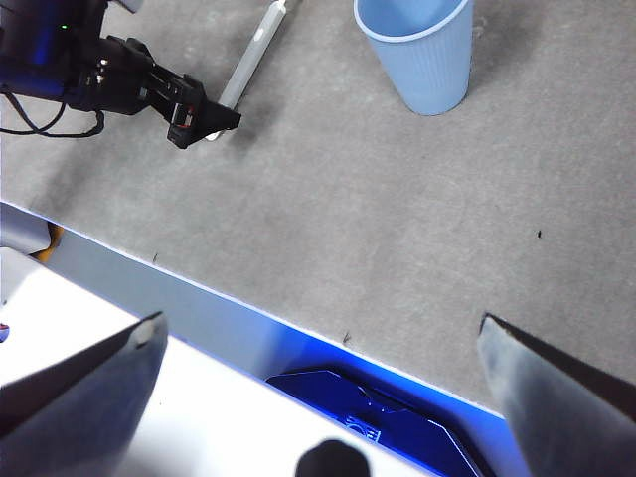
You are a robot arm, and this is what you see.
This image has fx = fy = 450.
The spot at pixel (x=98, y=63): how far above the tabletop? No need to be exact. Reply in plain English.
It's 140 mm up.

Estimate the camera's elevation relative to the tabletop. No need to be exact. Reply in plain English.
The camera is at 337 mm.

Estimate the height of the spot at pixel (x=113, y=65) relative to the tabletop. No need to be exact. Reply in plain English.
Its height is 130 mm.

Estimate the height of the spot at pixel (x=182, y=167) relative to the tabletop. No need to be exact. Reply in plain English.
It's 0 mm up.

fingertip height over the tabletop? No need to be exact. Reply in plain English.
The drop is 211 mm.

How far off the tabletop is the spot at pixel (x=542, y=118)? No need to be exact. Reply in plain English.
Its height is 0 mm.

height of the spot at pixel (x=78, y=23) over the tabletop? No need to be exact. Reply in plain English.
It's 166 mm up.

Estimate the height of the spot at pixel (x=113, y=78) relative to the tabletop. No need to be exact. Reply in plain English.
Its height is 124 mm.

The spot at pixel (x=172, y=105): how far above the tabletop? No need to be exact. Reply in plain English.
It's 87 mm up.

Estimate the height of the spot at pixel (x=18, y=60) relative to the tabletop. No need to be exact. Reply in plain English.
It's 182 mm up.

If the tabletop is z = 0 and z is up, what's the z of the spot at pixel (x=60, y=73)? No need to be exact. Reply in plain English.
It's 155 mm up.

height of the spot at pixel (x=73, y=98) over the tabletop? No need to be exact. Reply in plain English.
Its height is 135 mm.

